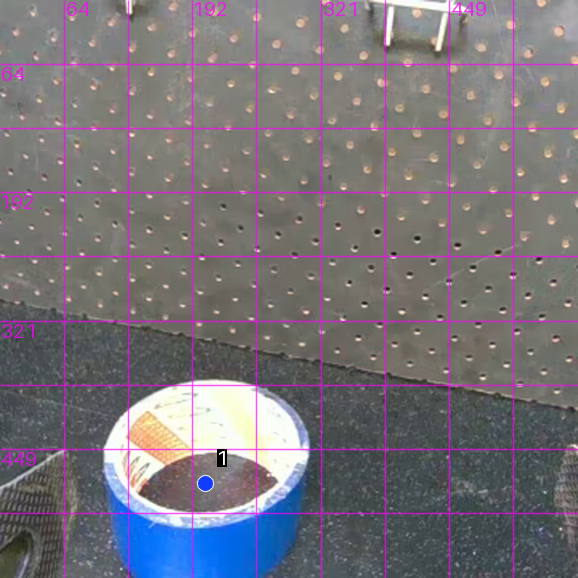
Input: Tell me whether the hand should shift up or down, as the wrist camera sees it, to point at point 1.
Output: Down.
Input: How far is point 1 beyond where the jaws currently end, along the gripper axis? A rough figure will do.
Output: 12 centimetres.
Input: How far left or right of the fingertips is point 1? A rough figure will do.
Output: Left 6 centimetres.
